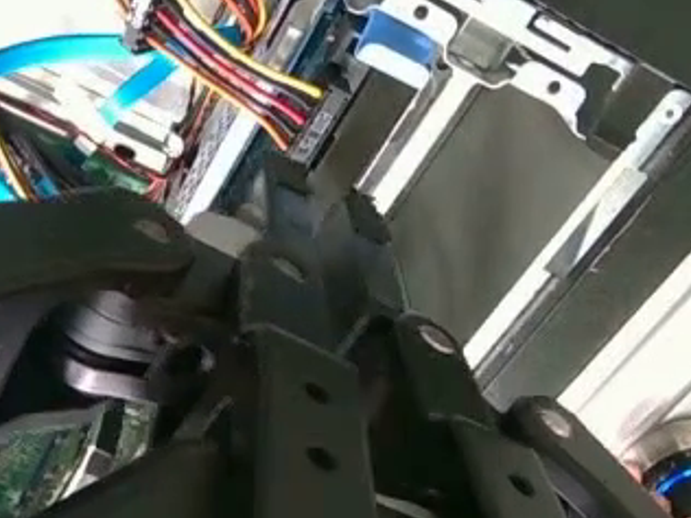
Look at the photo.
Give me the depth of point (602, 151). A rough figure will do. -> approx. 8 inches
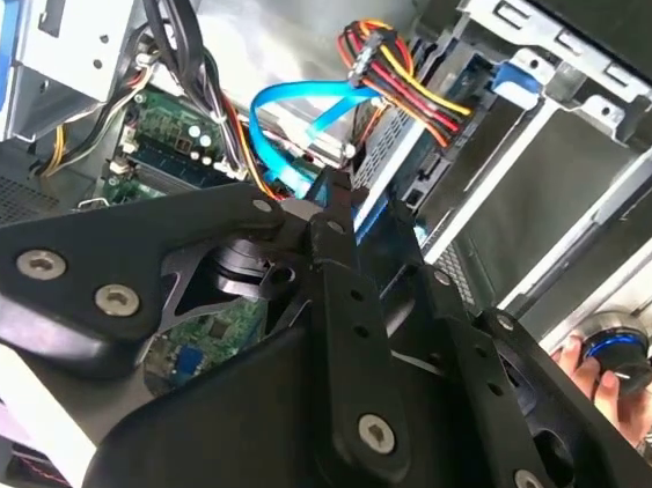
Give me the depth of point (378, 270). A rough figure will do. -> approx. 5 inches
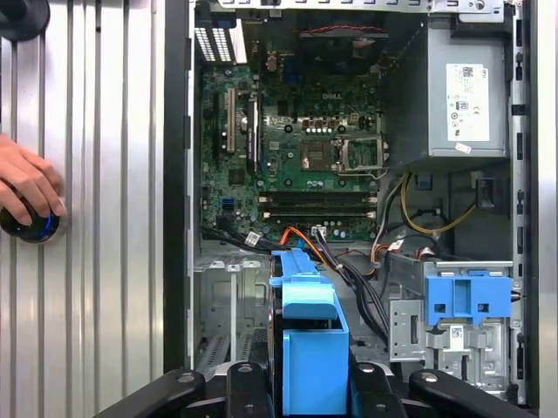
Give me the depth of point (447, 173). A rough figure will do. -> approx. 19 inches
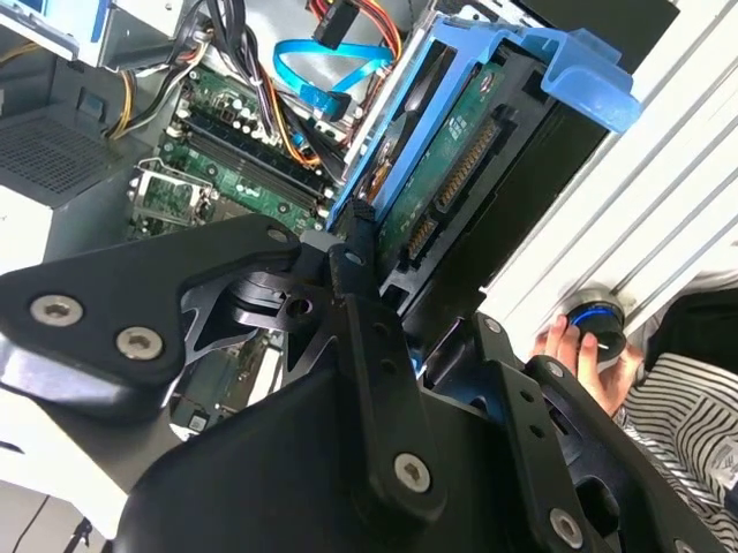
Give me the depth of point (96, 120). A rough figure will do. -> approx. 16 inches
